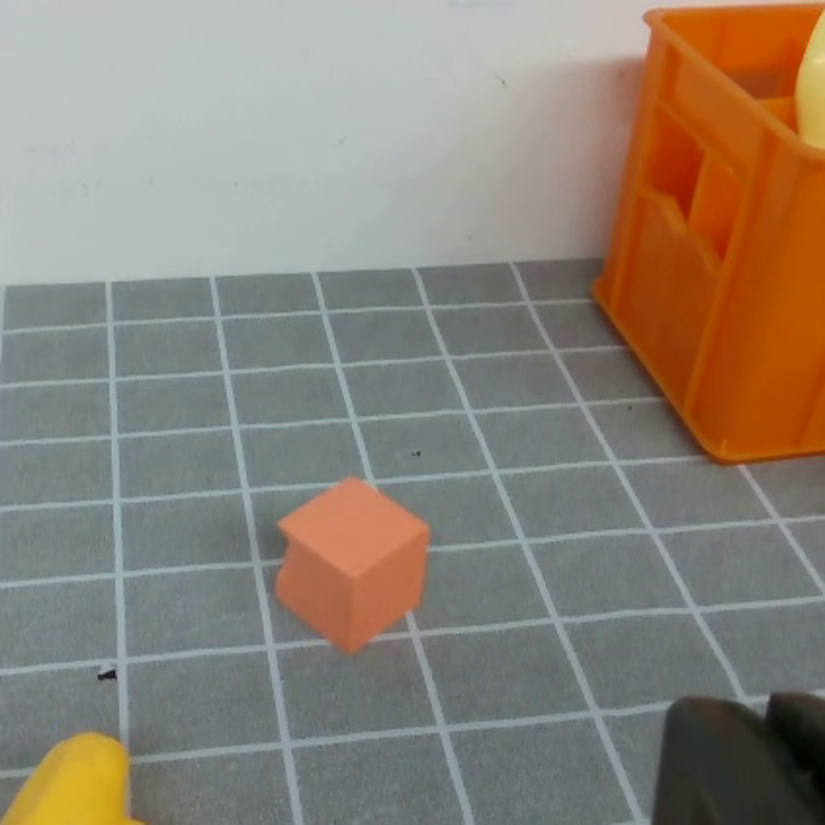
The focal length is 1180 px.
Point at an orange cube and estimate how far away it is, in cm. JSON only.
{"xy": [350, 560], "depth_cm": 36.9}
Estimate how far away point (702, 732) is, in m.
0.102
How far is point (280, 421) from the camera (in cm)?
48.3
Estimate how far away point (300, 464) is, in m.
0.462
